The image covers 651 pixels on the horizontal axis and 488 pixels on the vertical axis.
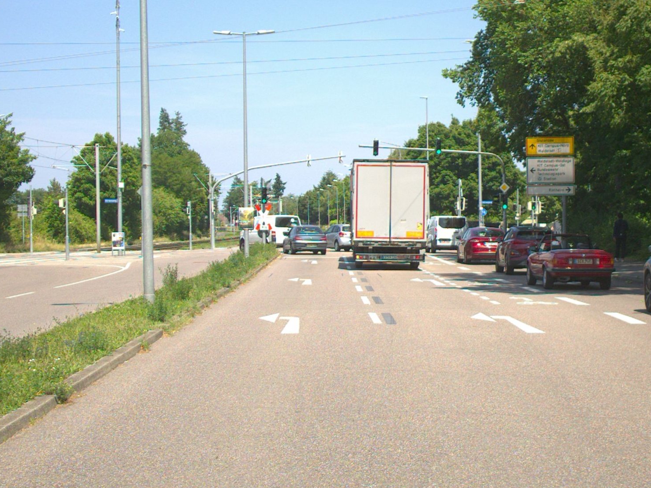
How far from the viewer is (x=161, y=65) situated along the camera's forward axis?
25.7 metres

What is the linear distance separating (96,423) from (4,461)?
1.82 m

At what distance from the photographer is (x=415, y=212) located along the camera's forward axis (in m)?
51.0

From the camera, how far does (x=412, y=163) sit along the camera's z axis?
5111cm

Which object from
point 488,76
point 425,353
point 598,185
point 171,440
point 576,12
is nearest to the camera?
point 171,440

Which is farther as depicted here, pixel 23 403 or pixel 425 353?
pixel 425 353

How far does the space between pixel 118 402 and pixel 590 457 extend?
15.5 ft

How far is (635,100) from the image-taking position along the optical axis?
49409mm

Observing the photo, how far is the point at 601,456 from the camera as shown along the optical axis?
9.90m

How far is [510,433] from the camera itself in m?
10.9

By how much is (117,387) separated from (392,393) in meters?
2.62

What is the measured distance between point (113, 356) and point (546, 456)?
24.2ft

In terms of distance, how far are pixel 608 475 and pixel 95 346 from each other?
8740mm

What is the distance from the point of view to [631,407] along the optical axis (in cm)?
1238

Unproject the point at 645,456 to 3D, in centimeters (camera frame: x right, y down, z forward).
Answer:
(209, 138, 985)

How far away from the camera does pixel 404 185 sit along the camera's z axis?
167 ft

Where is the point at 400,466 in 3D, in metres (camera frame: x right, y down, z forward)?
(0.47, 1.38, 9.43)

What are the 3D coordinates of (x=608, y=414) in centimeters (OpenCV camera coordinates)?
(226, 135, 1201)

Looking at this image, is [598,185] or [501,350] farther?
[598,185]

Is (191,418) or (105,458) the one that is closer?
(105,458)

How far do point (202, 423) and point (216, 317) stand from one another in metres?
13.1

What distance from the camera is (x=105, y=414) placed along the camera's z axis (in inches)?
478

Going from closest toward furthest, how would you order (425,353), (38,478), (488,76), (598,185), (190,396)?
1. (38,478)
2. (190,396)
3. (425,353)
4. (488,76)
5. (598,185)
